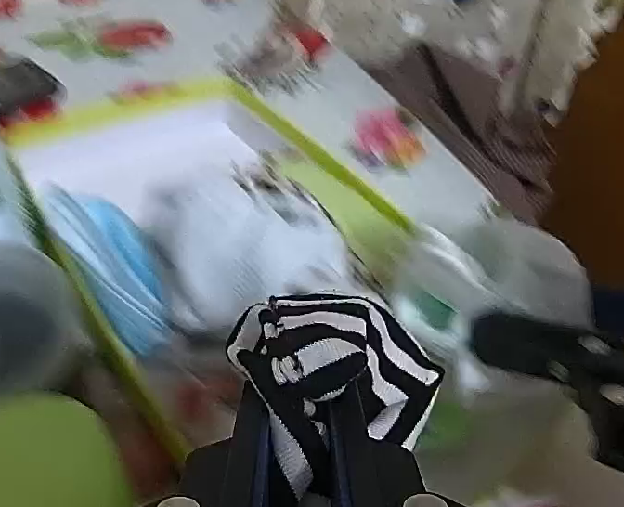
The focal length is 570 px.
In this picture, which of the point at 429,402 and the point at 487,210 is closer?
the point at 429,402

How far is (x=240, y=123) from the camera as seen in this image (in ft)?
1.196

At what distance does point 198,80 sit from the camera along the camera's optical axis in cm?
42.8

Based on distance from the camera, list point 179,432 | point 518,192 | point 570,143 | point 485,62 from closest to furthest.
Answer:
point 179,432, point 518,192, point 485,62, point 570,143

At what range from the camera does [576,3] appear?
0.756 metres

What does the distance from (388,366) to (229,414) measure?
84mm

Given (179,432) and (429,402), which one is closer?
(429,402)

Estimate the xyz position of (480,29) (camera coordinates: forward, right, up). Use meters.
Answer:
(0.787, 0.255, 0.336)

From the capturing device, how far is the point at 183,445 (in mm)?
176

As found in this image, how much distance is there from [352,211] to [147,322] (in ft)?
0.383

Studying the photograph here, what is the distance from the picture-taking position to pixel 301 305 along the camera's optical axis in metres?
0.123

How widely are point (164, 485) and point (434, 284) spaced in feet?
0.402

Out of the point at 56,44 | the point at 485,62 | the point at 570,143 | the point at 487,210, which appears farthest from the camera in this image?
the point at 570,143

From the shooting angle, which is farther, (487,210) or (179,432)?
(487,210)

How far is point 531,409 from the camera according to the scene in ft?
0.763

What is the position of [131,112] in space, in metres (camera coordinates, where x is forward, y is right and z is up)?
(0.323, -0.108, 0.084)

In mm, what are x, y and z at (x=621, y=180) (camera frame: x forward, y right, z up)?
(894, 545, 127)

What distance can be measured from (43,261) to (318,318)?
0.392 feet

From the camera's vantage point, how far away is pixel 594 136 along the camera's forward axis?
90.7cm

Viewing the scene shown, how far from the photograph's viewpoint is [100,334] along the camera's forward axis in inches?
8.25

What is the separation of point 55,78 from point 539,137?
1.676ft

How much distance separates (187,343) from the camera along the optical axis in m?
0.214

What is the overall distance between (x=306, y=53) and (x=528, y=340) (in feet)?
1.072
